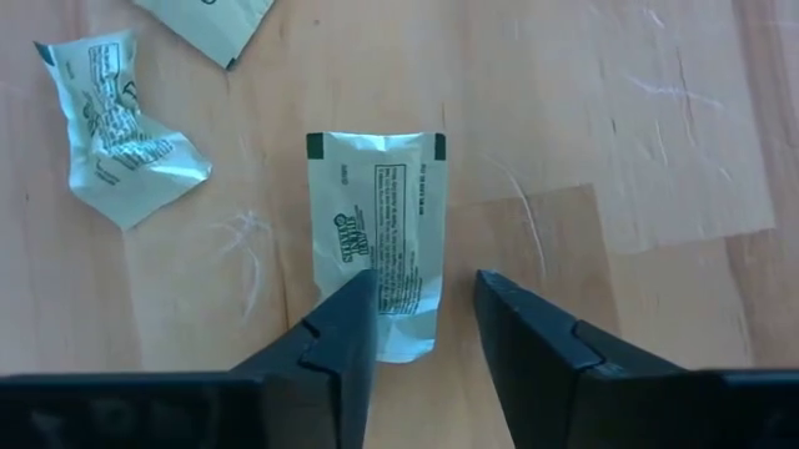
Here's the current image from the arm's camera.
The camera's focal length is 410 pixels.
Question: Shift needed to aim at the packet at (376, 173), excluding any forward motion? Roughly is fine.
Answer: Left 2 cm, then up 3 cm.

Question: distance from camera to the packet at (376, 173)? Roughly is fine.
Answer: 10 cm.

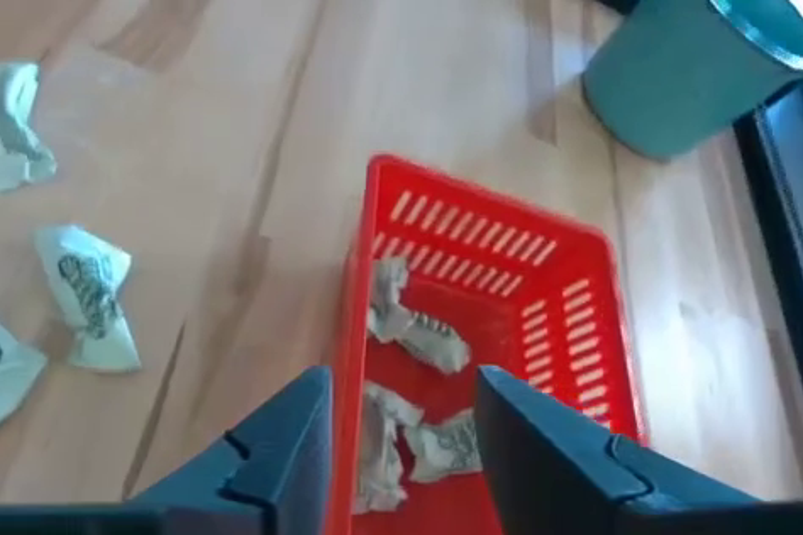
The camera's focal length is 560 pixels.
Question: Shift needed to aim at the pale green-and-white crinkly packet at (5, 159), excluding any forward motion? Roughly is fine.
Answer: Left 14 cm, then up 3 cm.

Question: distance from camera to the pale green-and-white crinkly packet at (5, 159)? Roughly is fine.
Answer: 20 cm.

